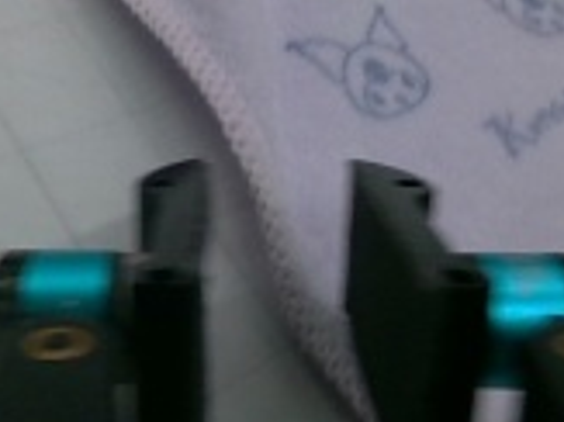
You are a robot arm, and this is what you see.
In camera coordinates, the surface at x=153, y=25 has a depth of 12.5 cm.
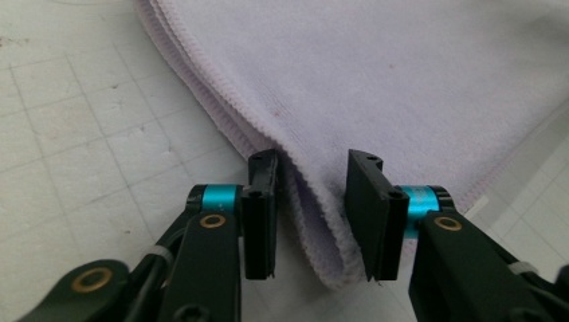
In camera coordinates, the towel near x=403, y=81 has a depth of 16.7 cm.
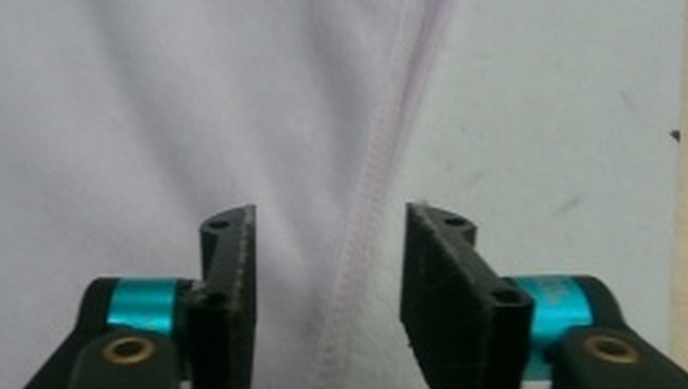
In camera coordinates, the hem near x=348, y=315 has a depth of 13.1 cm.
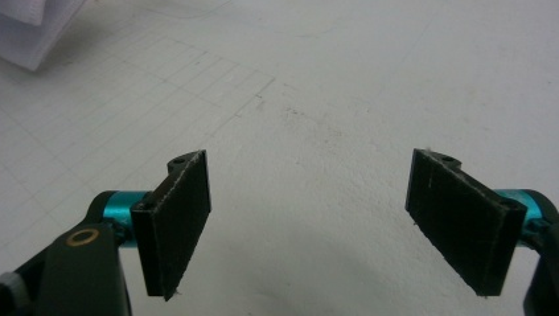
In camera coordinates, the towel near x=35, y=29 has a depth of 23.6 cm.
